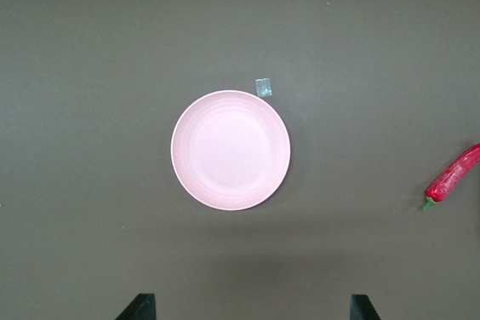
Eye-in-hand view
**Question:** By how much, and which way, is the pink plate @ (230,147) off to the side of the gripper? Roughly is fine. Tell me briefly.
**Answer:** Approximately 7 centimetres left.

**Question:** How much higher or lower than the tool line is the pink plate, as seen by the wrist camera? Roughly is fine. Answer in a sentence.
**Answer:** Nudge it 8 centimetres up.

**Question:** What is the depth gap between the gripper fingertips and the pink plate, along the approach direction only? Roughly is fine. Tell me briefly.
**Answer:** About 40 centimetres, forward only.

